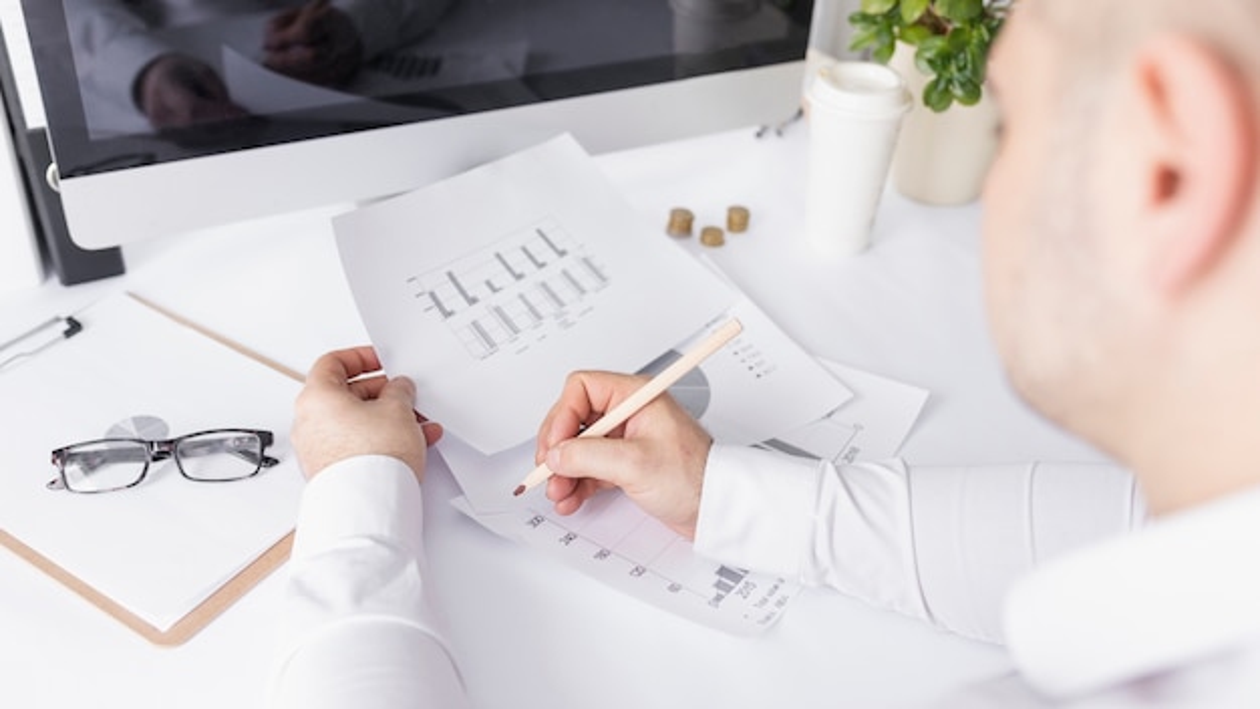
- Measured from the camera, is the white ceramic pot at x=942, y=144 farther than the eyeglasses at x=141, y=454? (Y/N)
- Y
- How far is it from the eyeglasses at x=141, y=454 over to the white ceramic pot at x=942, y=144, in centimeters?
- roughly 64.1 cm
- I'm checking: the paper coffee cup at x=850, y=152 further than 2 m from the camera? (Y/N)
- N
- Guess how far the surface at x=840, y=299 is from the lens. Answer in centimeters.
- roughly 123.2 cm
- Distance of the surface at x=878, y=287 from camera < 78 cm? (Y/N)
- N
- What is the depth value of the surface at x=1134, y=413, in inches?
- roughly 28.8 in
